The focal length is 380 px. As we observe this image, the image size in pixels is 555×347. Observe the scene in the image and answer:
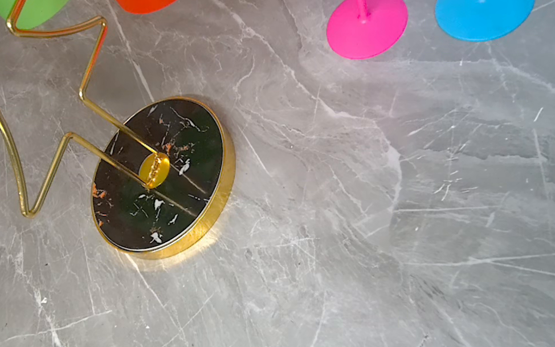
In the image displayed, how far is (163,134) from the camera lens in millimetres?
388

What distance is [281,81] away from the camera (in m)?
0.39

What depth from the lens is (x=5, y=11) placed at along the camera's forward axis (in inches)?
11.31

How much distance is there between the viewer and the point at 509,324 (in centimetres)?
24.1

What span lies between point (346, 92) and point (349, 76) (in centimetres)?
1.6

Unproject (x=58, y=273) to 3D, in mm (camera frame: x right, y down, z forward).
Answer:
(-229, 99, 395)

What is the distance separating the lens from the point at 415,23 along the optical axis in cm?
35.6

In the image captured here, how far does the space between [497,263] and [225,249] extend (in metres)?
0.21

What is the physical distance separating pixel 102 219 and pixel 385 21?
32.1cm

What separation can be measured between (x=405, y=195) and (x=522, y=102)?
0.11 m

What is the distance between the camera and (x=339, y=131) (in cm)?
34.0

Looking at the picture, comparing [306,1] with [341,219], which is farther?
[306,1]

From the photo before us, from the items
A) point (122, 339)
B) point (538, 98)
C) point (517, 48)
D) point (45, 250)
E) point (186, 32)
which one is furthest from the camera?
point (186, 32)

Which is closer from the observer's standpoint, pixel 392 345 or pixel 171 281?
pixel 392 345

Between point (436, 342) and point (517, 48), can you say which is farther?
point (517, 48)

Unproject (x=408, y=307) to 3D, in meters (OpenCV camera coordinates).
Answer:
(0.092, 0.090, 0.266)

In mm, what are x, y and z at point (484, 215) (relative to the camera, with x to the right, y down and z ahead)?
(147, 28, 272)

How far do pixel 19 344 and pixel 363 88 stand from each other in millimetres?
413

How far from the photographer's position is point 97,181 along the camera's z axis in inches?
15.56

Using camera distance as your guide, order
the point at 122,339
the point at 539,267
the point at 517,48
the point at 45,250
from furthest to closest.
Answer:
1. the point at 45,250
2. the point at 122,339
3. the point at 517,48
4. the point at 539,267

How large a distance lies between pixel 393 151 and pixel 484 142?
6.6cm

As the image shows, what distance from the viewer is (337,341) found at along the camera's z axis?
274 millimetres

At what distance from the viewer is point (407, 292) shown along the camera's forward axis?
0.886ft
